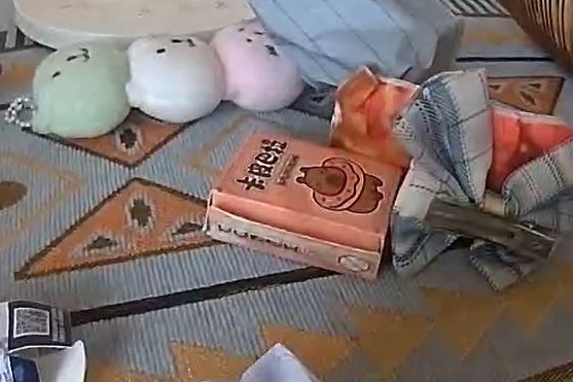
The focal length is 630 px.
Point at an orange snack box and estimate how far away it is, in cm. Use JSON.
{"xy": [295, 200], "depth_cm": 19.2}
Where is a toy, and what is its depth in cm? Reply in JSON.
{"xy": [260, 79], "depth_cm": 24.3}
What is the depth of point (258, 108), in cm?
25.2
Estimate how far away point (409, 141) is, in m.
0.173
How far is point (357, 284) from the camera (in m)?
0.197
